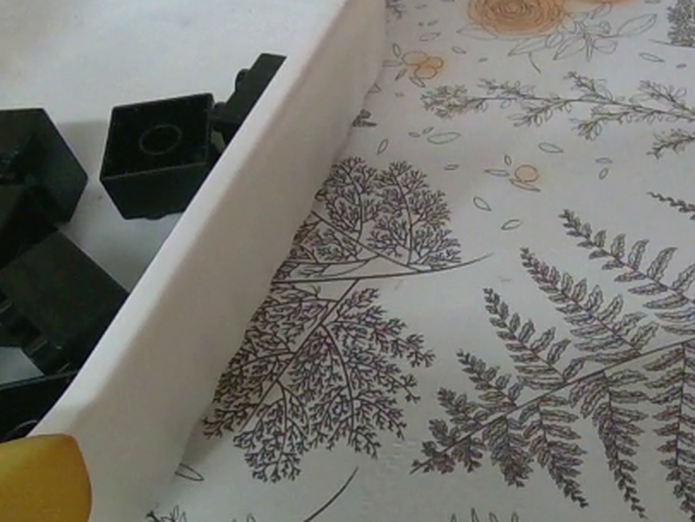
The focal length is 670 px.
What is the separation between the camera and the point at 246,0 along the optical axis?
0.275 meters

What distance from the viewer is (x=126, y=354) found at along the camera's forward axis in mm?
118

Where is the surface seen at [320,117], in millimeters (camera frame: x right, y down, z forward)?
(-7, -39, 182)

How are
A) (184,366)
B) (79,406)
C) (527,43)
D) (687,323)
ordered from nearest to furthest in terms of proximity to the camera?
(79,406) < (184,366) < (687,323) < (527,43)

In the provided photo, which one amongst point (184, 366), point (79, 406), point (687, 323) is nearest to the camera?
point (79, 406)

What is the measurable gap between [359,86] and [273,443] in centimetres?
11.2

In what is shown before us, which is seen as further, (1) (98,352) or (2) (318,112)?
(2) (318,112)

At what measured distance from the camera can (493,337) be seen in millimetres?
181

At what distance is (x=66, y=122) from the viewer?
250 mm

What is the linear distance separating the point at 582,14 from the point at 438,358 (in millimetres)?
164

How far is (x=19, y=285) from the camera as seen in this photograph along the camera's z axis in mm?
168

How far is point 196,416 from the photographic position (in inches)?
6.64

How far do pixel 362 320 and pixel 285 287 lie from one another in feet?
0.085

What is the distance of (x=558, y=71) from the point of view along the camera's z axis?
239 millimetres

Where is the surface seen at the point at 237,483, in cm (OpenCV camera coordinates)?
(-2.6, 5.3, 16.8)

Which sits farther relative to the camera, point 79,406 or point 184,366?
point 184,366

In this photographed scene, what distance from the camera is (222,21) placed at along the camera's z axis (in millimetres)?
273

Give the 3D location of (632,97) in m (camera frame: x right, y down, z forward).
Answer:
(0.101, -0.058, 0.227)

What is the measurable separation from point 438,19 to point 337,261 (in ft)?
0.408

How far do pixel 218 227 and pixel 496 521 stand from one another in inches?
3.57

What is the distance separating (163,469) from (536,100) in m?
0.167

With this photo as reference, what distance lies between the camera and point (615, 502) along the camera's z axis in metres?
0.153

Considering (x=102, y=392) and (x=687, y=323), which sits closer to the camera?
(x=102, y=392)
